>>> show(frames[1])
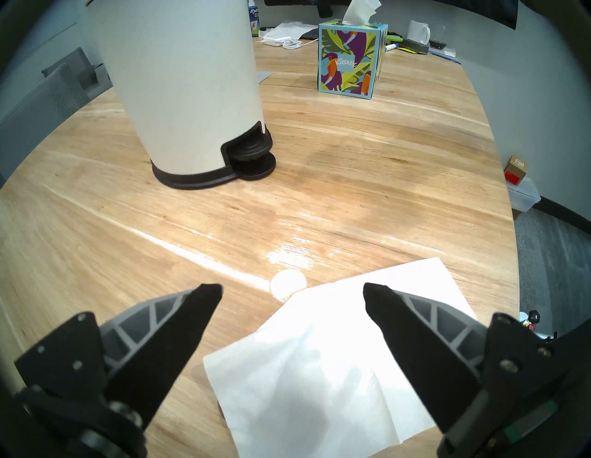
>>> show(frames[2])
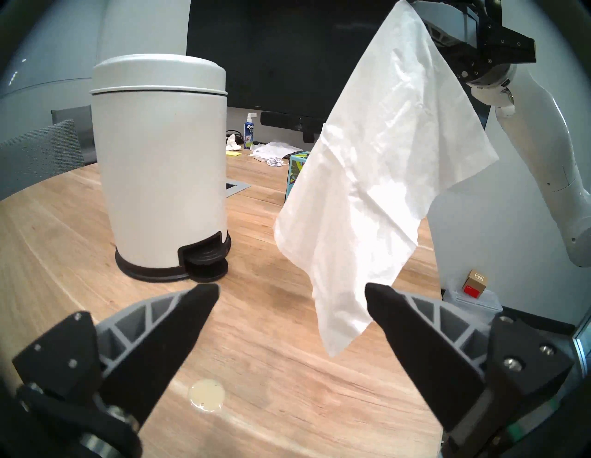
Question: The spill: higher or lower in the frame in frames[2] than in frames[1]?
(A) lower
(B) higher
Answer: (A) lower

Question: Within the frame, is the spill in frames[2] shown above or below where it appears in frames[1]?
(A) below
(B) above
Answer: (A) below

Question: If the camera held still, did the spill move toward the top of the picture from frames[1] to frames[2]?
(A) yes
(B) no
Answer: (B) no

